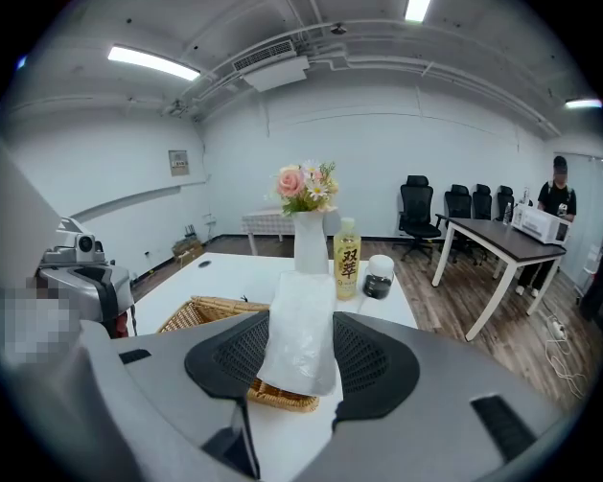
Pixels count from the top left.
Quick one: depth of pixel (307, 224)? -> 30.8 centimeters
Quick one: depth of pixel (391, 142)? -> 175.6 centimeters
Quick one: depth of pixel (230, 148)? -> 246.6 centimeters
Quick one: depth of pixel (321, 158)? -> 214.2 centimeters
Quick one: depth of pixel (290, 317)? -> 10.7 centimeters
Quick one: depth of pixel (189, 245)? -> 249.2 centimeters
